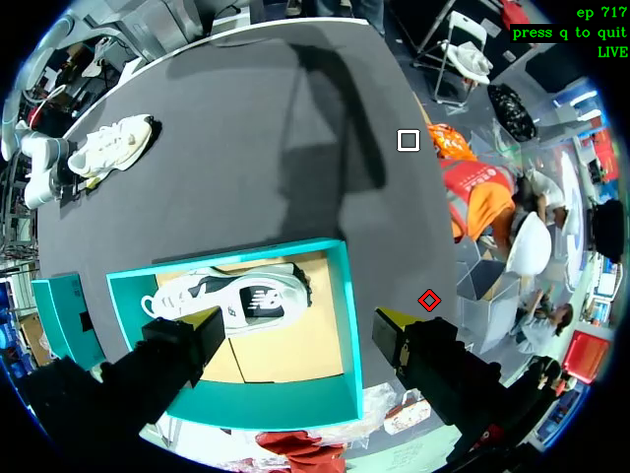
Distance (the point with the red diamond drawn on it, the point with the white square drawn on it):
340 millimeters
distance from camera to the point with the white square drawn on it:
371 millimeters
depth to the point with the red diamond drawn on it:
371 millimeters
